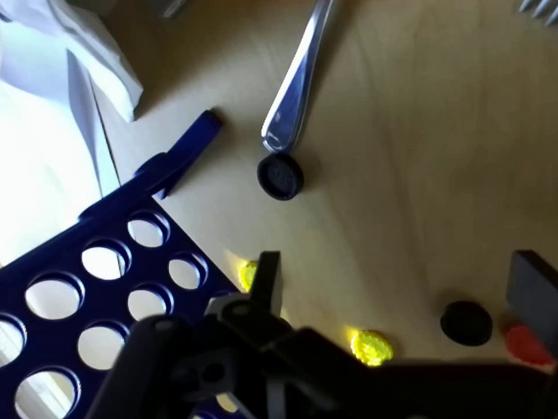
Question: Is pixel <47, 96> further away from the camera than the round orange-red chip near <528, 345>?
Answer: Yes.

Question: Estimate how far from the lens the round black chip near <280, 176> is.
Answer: Roughly 27.5cm from the viewpoint.

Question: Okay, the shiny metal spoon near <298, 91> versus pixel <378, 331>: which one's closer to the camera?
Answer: The shiny metal spoon near <298, 91> is in front.

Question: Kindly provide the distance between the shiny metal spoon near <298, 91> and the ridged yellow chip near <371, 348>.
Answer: Approximately 19.6cm.

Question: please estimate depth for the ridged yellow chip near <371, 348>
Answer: The camera is 31.6cm from the ridged yellow chip near <371, 348>.

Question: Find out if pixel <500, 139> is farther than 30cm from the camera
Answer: No.

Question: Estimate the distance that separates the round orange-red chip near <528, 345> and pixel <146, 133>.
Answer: The distance is about 29.8cm.

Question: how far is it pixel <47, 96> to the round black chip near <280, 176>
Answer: It comes to 21.0cm.

